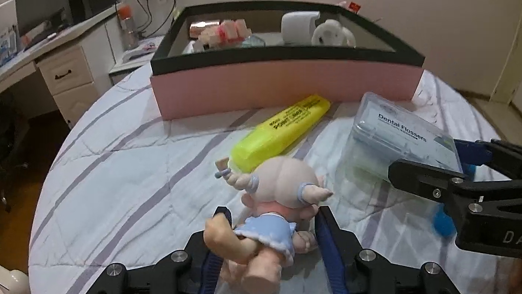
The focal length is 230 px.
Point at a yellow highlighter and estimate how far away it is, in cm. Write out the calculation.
Pixel: (280, 132)
Edge pixels: (269, 117), (288, 148)
Apparent span = sqrt((288 - 269)^2 + (148 - 117)^2) = 36 px
Actual span: about 2.8 cm
Depth = focal length * actual span / apparent span = 230 * 2.8 / 36 = 17.9 cm
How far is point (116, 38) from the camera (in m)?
0.88
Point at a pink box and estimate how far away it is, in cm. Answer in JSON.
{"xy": [284, 87], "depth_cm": 19.4}
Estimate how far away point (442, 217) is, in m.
0.12
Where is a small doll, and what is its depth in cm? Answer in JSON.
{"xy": [273, 206], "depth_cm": 10.4}
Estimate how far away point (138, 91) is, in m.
0.22
